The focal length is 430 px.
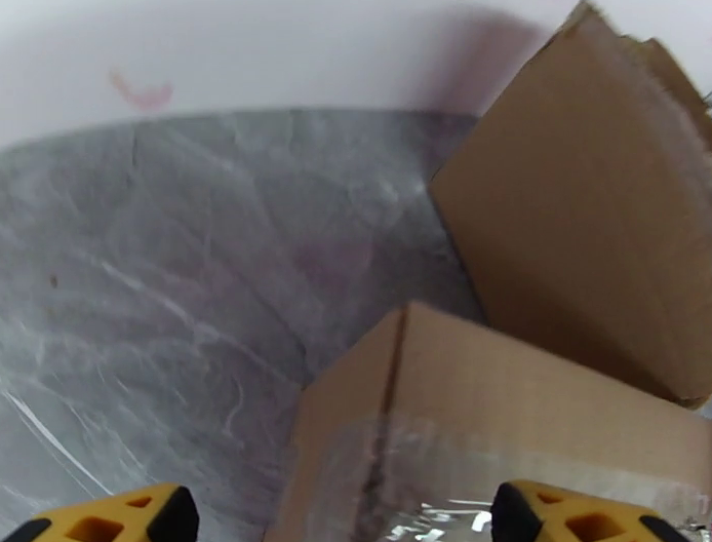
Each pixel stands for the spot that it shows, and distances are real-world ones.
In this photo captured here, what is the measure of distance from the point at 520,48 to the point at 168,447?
17.80 inches

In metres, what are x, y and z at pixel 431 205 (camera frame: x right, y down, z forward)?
(0.066, -0.058, 0.377)

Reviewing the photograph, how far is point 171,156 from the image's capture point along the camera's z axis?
1.030ft

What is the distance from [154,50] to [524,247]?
1.007ft

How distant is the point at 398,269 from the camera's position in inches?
13.35

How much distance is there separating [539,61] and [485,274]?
0.17 m

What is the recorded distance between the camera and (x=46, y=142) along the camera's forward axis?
28.1 cm

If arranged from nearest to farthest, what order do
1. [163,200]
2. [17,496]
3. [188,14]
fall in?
1. [17,496]
2. [188,14]
3. [163,200]

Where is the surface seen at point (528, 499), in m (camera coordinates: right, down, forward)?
(0.036, 0.047, 0.075)

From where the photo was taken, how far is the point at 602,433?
0.477 feet

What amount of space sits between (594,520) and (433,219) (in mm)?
321

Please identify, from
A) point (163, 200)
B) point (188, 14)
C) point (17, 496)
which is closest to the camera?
point (17, 496)

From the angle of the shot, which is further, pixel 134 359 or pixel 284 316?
pixel 284 316

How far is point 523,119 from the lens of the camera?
10.17 inches

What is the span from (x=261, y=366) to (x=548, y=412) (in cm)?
18.9

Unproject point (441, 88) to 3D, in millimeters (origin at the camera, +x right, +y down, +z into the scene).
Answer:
(86, -183, 400)

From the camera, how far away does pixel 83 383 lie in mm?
229

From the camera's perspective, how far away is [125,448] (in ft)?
0.73

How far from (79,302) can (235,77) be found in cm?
21.1

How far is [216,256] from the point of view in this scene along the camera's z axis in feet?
0.97

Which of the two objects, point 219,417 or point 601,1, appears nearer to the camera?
point 219,417

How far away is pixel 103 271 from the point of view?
0.26m

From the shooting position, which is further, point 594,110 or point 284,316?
point 284,316
